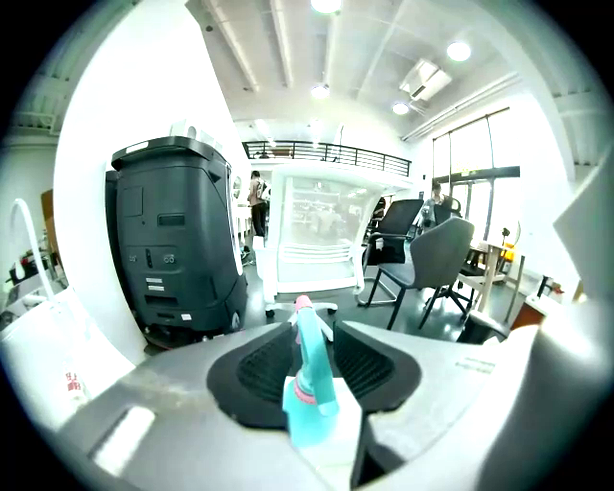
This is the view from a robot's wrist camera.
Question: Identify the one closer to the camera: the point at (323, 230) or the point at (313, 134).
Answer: The point at (323, 230), by the look of it.

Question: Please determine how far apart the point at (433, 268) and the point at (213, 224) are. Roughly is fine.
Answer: That's roughly 110 centimeters.

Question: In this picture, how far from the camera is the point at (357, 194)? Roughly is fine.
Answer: Maybe 51 centimeters.

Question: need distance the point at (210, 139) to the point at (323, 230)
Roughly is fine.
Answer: Approximately 251 centimeters.

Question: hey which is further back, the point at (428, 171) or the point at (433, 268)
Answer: My answer is the point at (428, 171).

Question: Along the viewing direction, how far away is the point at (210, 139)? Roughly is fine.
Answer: That's 167 centimeters.

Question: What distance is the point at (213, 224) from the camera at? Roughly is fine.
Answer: Depth: 59 centimeters.

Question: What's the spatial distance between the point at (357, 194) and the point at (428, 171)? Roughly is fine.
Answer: Estimated: 538 centimeters.

